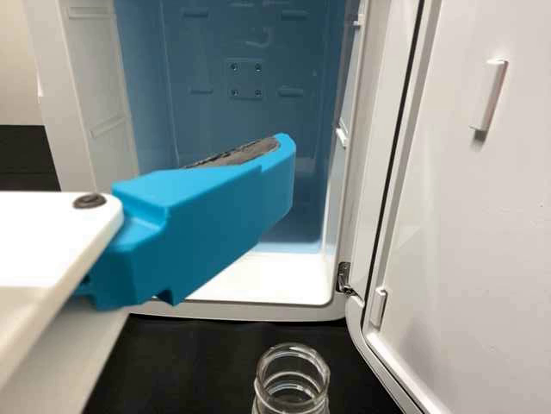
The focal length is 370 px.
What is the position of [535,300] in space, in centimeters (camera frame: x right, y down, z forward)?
(12.8, 4.5, 18.4)

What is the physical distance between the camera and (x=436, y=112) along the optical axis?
0.730 feet

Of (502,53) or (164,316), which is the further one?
(164,316)

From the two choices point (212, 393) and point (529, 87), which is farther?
point (212, 393)

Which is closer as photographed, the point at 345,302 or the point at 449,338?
the point at 449,338

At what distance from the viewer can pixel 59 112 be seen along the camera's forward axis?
291mm

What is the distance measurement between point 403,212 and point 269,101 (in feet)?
0.935

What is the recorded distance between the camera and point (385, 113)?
0.260 metres

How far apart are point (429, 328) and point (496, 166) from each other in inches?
4.86

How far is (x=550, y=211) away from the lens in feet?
0.561

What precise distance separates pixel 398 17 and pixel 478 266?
6.23 inches

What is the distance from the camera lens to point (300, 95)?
19.12 inches

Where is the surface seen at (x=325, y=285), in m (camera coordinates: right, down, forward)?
(0.055, 0.081, 0.387)

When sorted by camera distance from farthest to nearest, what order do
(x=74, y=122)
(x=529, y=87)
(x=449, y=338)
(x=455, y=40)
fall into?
(x=74, y=122) → (x=449, y=338) → (x=455, y=40) → (x=529, y=87)

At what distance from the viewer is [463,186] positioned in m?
0.213

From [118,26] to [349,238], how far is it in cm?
27.7

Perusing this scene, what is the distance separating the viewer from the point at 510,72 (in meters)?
0.179

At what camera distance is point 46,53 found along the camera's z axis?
273mm

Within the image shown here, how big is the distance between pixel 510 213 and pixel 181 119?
0.411 metres

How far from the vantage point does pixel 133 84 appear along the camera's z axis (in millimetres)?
376

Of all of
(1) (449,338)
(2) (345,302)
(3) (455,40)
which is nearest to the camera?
(3) (455,40)

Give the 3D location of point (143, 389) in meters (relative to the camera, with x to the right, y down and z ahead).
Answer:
(-0.111, 0.156, 0.326)
